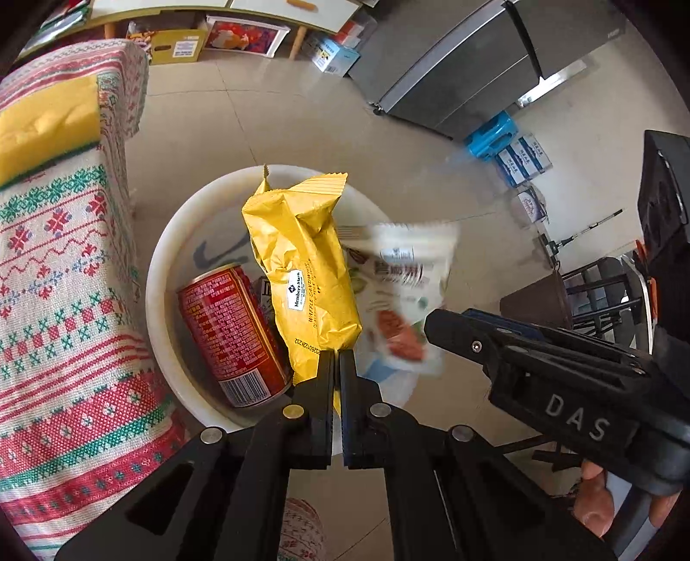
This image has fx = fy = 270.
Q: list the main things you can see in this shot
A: A black gripper, a yellow wrapper, a red can, a white snack packet, a round white bin and a patterned tablecloth.
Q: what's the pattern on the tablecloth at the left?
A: red and green festive motifs and stripes on white
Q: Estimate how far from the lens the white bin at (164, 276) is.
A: 11.7cm
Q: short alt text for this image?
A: gripper holding a yellow wrapper over a white bin
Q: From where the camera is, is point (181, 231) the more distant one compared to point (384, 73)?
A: no
